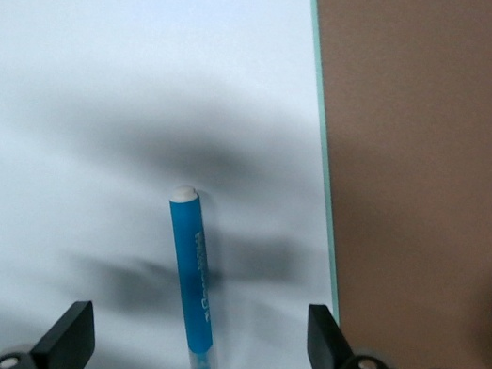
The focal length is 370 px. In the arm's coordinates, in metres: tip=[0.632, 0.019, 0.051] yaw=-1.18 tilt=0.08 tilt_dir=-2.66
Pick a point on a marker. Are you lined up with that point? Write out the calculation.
Marker: pixel (193, 278)
Spot straight below the gripper: (207, 271)
Gap right in the image ≈ -0.007 m
Gap up in the image ≈ -0.002 m
Image right, in the arm's axes = (cos(yaw), sin(yaw)) = (cos(-1.18), sin(-1.18)) = (0.381, -0.925)
Image up, in the arm's axes = (-sin(yaw), cos(yaw)) = (0.925, 0.381)
Move = gap right × image right + gap up × image up = -0.007 × (0.381, -0.925) + (-0.002) × (0.925, 0.381) = (-0.005, 0.006) m
New position = tip + move = (0.632, 0.019) + (-0.005, 0.006) = (0.627, 0.025) m
Distance to move = √((-0.005)² + 0.006²) = 0.008 m
Lined up (within 0.02 m)? 0.008 < 0.02, so yes
